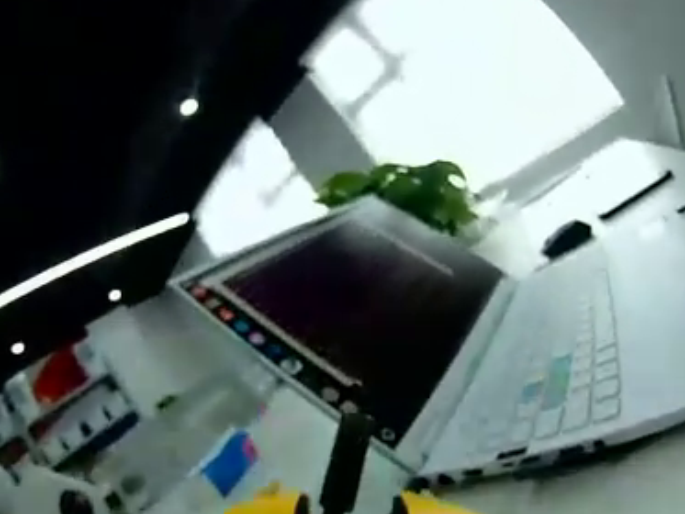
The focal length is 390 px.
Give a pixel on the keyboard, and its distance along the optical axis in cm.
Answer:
(572, 366), 22.1 cm

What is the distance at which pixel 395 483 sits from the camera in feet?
0.877

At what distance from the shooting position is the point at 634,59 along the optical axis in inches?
65.91

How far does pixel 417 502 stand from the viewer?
0.312ft

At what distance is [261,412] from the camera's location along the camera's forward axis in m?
1.055

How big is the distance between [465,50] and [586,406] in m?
2.727

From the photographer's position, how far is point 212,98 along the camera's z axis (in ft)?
10.884

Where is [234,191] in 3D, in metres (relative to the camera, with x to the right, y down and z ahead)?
(-1.145, -0.714, 4.012)

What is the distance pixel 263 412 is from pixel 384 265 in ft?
2.646

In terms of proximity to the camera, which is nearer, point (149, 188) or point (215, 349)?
point (149, 188)

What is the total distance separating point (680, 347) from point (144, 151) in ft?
12.919

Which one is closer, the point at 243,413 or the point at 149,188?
the point at 243,413

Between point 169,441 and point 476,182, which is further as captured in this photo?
point 476,182

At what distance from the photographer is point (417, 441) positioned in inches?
9.51

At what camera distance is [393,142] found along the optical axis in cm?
288.8

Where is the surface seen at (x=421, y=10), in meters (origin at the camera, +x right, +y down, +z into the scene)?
(0.543, -1.812, 2.372)

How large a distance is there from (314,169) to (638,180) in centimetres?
292.2

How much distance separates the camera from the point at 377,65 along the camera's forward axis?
272.7 centimetres
